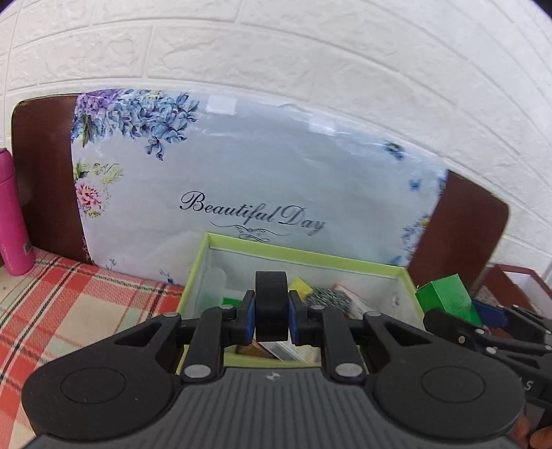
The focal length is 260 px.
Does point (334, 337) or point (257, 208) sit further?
point (257, 208)

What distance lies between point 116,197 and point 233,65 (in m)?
0.211

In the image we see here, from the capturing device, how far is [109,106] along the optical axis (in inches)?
8.78

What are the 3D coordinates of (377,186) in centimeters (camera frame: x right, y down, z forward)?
(12.6, -5.6, 28.8)

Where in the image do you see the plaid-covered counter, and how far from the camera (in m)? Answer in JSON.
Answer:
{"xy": [79, 304], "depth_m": 0.261}

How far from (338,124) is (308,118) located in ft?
0.113

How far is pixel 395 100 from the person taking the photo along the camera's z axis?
0.255 meters

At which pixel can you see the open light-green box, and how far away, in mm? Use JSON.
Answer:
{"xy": [304, 257], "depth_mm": 323}

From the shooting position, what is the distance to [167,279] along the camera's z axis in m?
0.351

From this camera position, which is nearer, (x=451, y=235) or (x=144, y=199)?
(x=144, y=199)

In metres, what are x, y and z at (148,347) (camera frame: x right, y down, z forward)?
(-0.039, 0.035, 0.067)

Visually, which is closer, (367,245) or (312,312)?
(312,312)

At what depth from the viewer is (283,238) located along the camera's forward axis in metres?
0.318

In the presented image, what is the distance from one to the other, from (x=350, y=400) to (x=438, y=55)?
37.2 centimetres

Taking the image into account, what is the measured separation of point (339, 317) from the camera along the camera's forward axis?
9.5 cm

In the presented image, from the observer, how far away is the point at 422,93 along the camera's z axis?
0.811 ft

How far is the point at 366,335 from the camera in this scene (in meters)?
0.090

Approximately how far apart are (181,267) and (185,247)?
36 mm

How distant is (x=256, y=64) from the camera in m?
0.234
